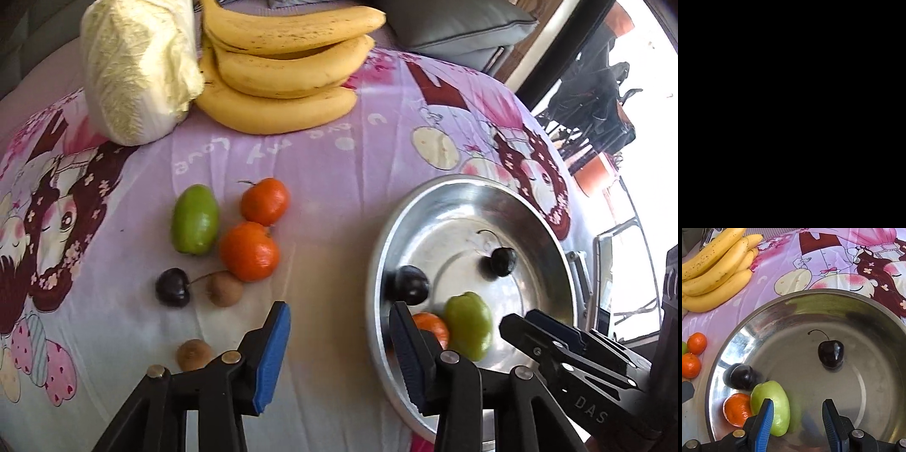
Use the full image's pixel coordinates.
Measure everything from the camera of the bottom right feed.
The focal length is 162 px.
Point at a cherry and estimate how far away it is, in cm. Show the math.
Location: (830, 353)
Opposite edges: (817, 351), (844, 350)
Size in the image = √((844 − 817)² + (351 − 350)²) = 27 px
True size ≈ 2.7 cm
Depth = focal length × true size / size in the image = 162 × 2.7 / 27 = 16.2 cm
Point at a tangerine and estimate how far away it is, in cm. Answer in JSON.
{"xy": [736, 409], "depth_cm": 15.3}
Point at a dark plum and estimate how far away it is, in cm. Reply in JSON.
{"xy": [740, 376], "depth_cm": 17.4}
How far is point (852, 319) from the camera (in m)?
0.167
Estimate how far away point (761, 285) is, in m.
0.247
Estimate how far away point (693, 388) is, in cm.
14.0
